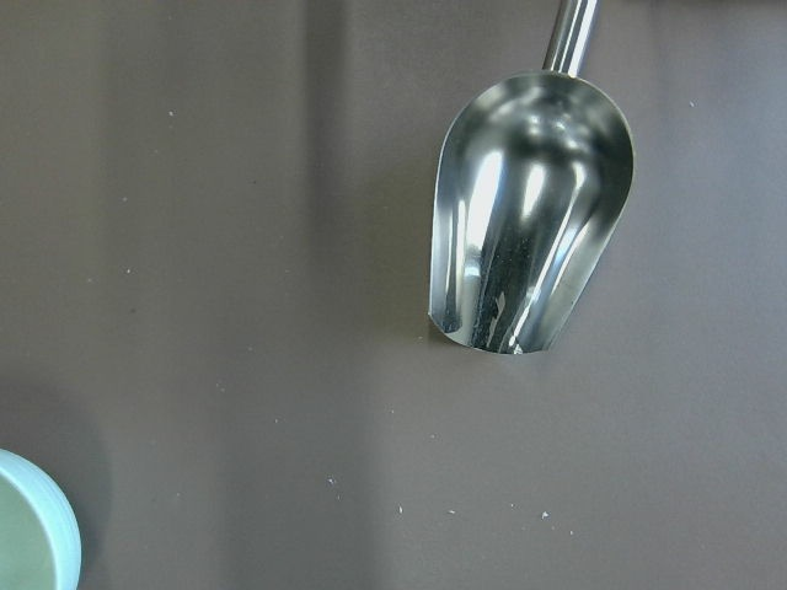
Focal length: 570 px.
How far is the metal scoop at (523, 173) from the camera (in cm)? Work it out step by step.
Physical size: about 9.8 cm
Edges: (439, 163), (630, 187)
Size in the image = sqrt((630 - 439)^2 + (187 - 163)^2) = 193 px
Distance from the camera = focal length * physical size / size in the image = 570 * 9.8 / 193 = 28.9 cm
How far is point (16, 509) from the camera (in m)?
0.332
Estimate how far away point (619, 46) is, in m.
0.324
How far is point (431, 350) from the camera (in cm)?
32.5
